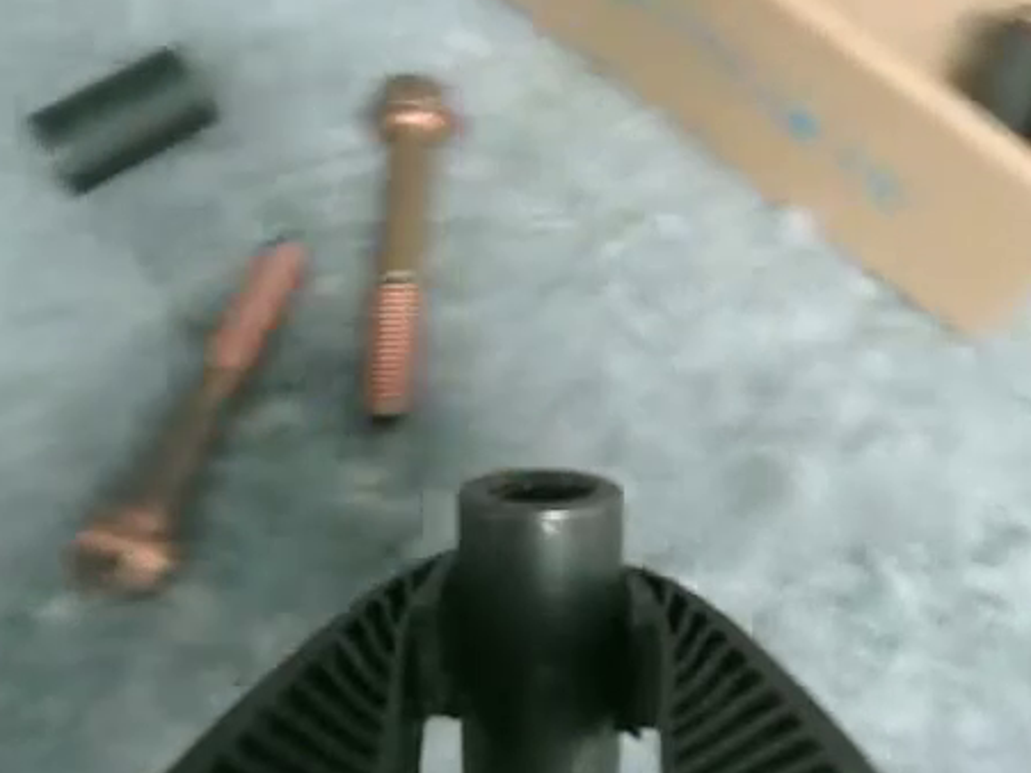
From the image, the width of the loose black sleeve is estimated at 19 millimeters.
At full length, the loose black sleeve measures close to 34 millimeters.
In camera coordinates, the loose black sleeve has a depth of 208 millimeters.
